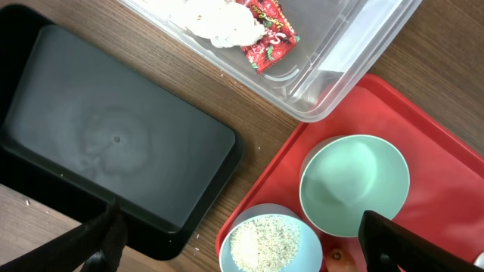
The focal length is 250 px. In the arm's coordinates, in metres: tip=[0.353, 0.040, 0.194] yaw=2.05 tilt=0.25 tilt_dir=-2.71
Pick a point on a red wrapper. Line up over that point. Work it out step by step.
Red wrapper: at (265, 53)
Going straight down, the gripper lands at: (239, 129)
Gap right in the picture: about 0.026 m
Gap up in the picture: about 0.085 m
Picture right, in the arm's axes = (cos(yaw), sin(yaw)) = (cos(2.05), sin(2.05)) = (-0.461, 0.887)
Picture up, in the arm's axes = (-sin(yaw), cos(yaw)) = (-0.887, -0.461)
Move = gap right * picture right + gap up * picture up = 0.026 * (-0.461, 0.887) + 0.085 * (-0.887, -0.461) = (-0.087, -0.016) m
New position = tip + move = (0.353, 0.040) + (-0.087, -0.016) = (0.266, 0.024) m
Length of the move = sqrt((-0.087)^2 + (-0.016)^2) = 0.088 m
Lined up before the move (within 0.02 m)? 0.088 >= 0.02, so no
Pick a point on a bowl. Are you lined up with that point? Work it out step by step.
Bowl: at (355, 176)
Going straight down, the gripper lands at: (239, 129)
Gap right in the picture: about 0.147 m
Gap up in the picture: about -0.060 m
Picture right, in the arm's axes = (cos(yaw), sin(yaw)) = (cos(2.05), sin(2.05)) = (-0.461, 0.887)
Picture up, in the arm's axes = (-sin(yaw), cos(yaw)) = (-0.887, -0.461)
Move = gap right * picture right + gap up * picture up = 0.147 * (-0.461, 0.887) + (-0.060) * (-0.887, -0.461) = (-0.015, 0.158) m
New position = tip + move = (0.353, 0.040) + (-0.015, 0.158) = (0.338, 0.198) m
Length of the move = sqrt((-0.015)^2 + 0.158^2) = 0.159 m
Lined up (within 0.02 m)? 0.159 >= 0.02, so no
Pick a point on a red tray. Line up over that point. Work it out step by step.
Red tray: at (441, 214)
Going straight down, the gripper lands at: (239, 129)
Gap right in the picture: about 0.271 m
Gap up in the picture: about -0.114 m
Picture right, in the arm's axes = (cos(yaw), sin(yaw)) = (cos(2.05), sin(2.05)) = (-0.461, 0.887)
Picture up, in the arm's axes = (-sin(yaw), cos(yaw)) = (-0.887, -0.461)
Move = gap right * picture right + gap up * picture up = 0.271 * (-0.461, 0.887) + (-0.114) * (-0.887, -0.461) = (-0.024, 0.293) m
New position = tip + move = (0.353, 0.040) + (-0.024, 0.293) = (0.329, 0.333) m
Length of the move = sqrt((-0.024)^2 + 0.293^2) = 0.294 m
Lined up before the move (within 0.02 m)? 0.294 >= 0.02, so no
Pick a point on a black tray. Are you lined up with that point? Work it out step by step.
Black tray: at (107, 140)
Going straight down, the gripper lands at: (239, 129)
Gap right in the picture: about -0.161 m
Gap up in the picture: about -0.014 m
Picture right, in the arm's axes = (cos(yaw), sin(yaw)) = (cos(2.05), sin(2.05)) = (-0.461, 0.887)
Picture up, in the arm's axes = (-sin(yaw), cos(yaw)) = (-0.887, -0.461)
Move = gap right * picture right + gap up * picture up = -0.161 * (-0.461, 0.887) + (-0.014) * (-0.887, -0.461) = (0.087, -0.136) m
New position = tip + move = (0.353, 0.040) + (0.087, -0.136) = (0.440, -0.096) m
Length of the move = sqrt(0.087^2 + (-0.136)^2) = 0.161 m
Lined up (within 0.02 m)? 0.161 >= 0.02, so no
